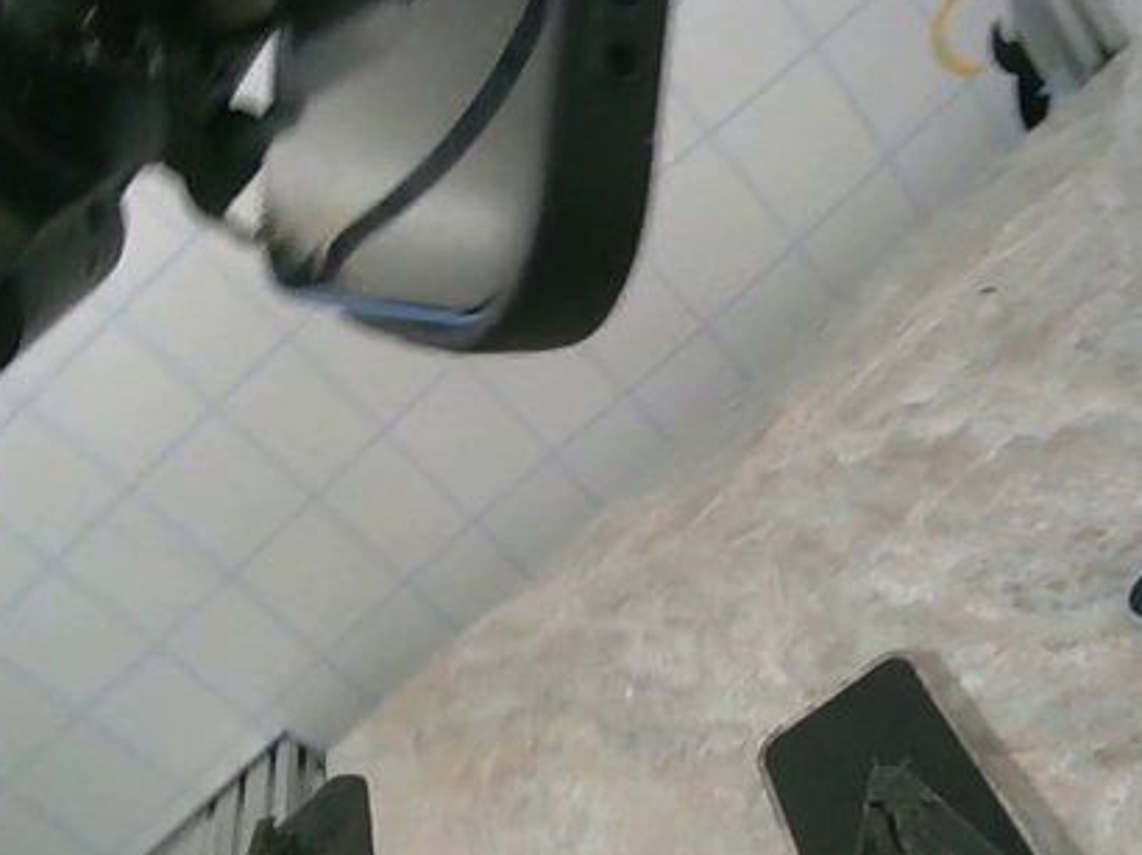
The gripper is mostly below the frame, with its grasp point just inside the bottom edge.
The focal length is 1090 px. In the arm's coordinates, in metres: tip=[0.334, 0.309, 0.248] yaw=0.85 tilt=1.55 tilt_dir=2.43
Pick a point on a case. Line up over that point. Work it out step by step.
Case: pixel (600, 68)
Where the gripper would land: below the picture
Offset right in the picture ≈ 0.036 m
Offset up in the picture ≈ 0.016 m
Picture right, in the arm's axes = (cos(yaw), sin(yaw)) = (cos(0.85), sin(0.85)) = (0.660, 0.751)
Picture up, in the arm's axes = (-sin(yaw), cos(yaw)) = (-0.751, 0.660)
Move = offset right × picture right + offset up × picture up = 0.036 × (0.660, 0.751) + 0.016 × (-0.751, 0.660) = (0.012, 0.038) m
Goal = tip + move = (0.334, 0.309) + (0.012, 0.038) = (0.346, 0.347) m
Length of the move = √(0.012² + 0.038²) = 0.040 m
Lined up already (within 0.02 m)? 0.040 ≥ 0.02, so no
